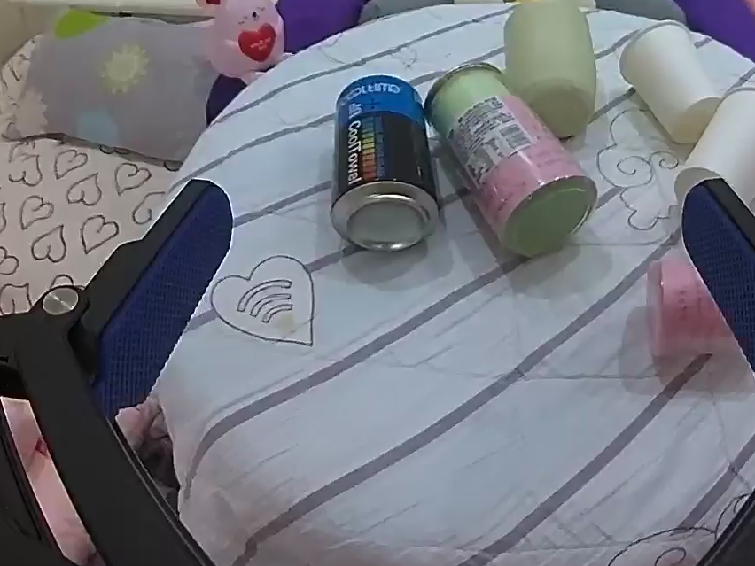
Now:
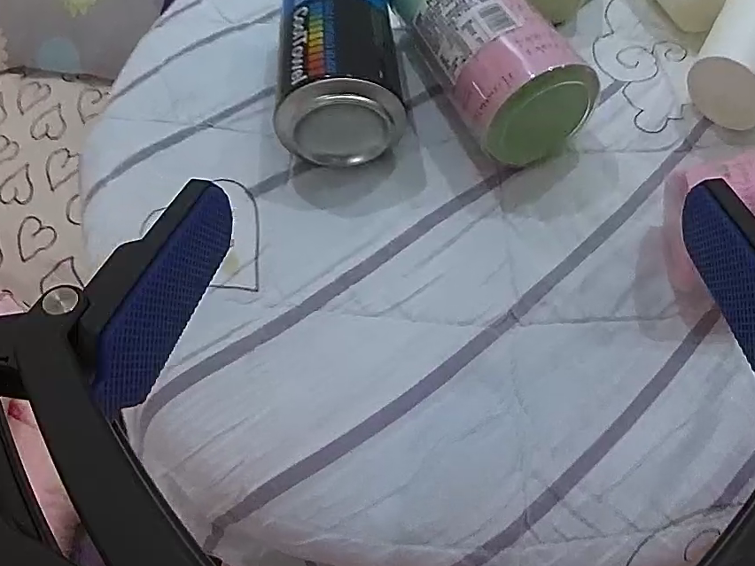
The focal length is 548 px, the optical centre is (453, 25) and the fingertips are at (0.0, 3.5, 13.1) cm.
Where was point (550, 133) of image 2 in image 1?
[554, 232]
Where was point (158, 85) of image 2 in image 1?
[222, 174]
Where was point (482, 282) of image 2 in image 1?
[495, 345]
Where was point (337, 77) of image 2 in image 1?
[385, 180]
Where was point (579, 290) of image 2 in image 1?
[573, 353]
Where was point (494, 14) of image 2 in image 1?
[513, 133]
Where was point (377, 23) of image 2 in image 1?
[416, 135]
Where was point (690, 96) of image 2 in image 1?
[677, 199]
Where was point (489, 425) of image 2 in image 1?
[495, 455]
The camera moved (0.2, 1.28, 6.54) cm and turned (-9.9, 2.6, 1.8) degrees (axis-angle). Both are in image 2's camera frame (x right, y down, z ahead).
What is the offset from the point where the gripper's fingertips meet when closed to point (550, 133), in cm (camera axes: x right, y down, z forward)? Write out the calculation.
Same point in image 1: (554, 232)
Lens distortion: too large to triangulate
Estimated depth ≈ 26.8 cm
Right of the camera ≈ 4.9 cm
Down from the camera ≈ 5.4 cm
Offset = (right, down, depth) - fingertips = (4.9, 5.4, 26.8) - (0.0, 3.5, 13.1) = (4.9, 1.9, 13.7) cm
Would the fingertips close on that exact spot? no
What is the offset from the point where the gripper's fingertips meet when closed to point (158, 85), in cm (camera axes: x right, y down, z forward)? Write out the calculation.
Same point in image 1: (222, 174)
Lens distortion: too large to triangulate
Estimated depth ≈ 31.2 cm
Right of the camera ≈ -18.9 cm
Down from the camera ≈ 3.8 cm
Offset = (right, down, depth) - fingertips = (-18.9, 3.8, 31.2) - (0.0, 3.5, 13.1) = (-18.9, 0.3, 18.1) cm
Would the fingertips close on that exact spot? no
